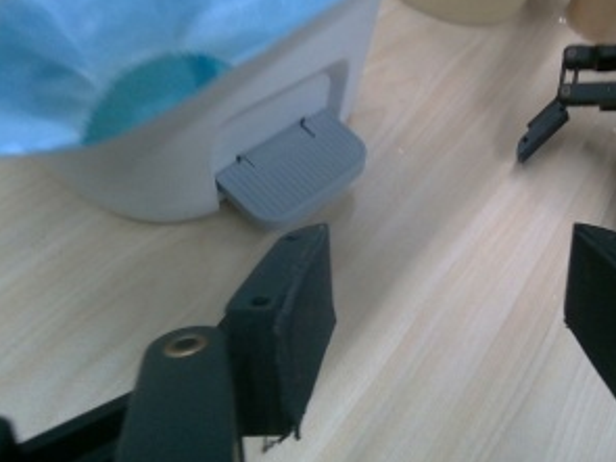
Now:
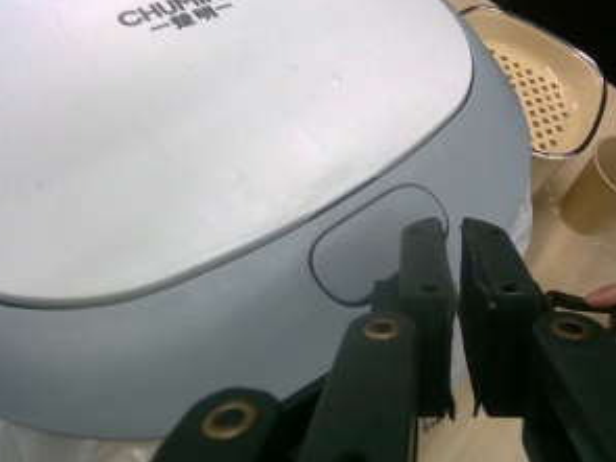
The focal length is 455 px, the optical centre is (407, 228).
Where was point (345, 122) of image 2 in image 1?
out of view
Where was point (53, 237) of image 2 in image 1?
out of view
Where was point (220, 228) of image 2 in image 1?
out of view
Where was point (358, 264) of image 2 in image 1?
out of view
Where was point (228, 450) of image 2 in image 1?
on the gripper
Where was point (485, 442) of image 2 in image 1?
[498, 243]
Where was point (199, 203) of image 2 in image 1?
out of view
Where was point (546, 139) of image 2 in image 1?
out of view
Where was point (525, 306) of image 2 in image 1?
on the gripper
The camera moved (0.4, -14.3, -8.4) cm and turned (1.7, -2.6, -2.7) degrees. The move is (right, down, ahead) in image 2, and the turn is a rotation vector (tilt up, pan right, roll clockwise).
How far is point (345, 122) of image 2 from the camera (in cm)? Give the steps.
Same point in image 1: out of view, so can't triangulate
Depth: about 13.3 cm
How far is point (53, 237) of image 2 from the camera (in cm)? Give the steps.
Same point in image 1: out of view, so can't triangulate
Depth: about 10.0 cm
